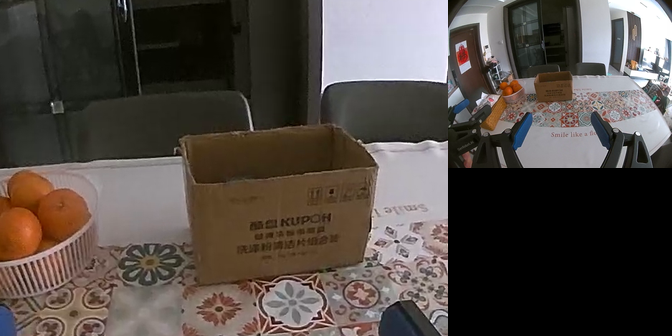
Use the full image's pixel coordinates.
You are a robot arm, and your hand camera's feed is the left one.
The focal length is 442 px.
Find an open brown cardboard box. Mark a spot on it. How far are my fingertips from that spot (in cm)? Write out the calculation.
Where the fingertips would meet: at (196, 294), depth ≈ 13.1 cm
Open brown cardboard box: at (278, 205), depth ≈ 51.6 cm
Forward = object depth - fingertip depth = 51.6 - 13.1 = 38.5 cm
Right of the fingertips ≈ 9.6 cm
Down from the fingertips ≈ -0.4 cm
Straight-line distance = sqrt(forward^2 + right^2 + down^2) = sqrt(38.5^2 + 9.6^2 + (-0.4)^2) = 39.7 cm
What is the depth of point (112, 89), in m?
1.811
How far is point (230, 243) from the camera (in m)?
0.538
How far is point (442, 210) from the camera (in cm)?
67.8
